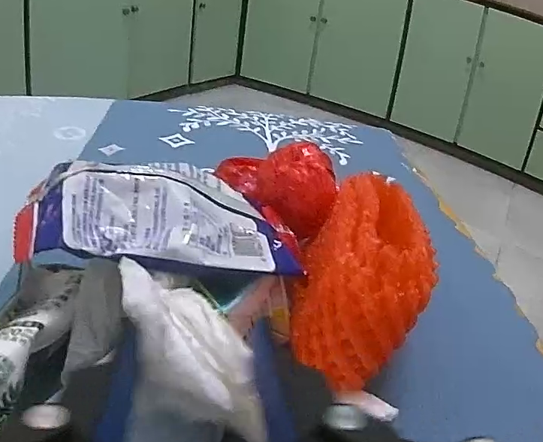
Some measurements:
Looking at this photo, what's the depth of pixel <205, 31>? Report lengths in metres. I'd say 2.261 metres.
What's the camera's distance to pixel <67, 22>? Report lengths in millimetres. 1537 millimetres or so.
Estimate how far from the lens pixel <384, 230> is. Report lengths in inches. It's about 8.2 inches away.
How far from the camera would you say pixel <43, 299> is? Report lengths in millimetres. 161 millimetres.
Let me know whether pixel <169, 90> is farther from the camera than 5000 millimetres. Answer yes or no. No
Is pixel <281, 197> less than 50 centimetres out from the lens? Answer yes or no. Yes
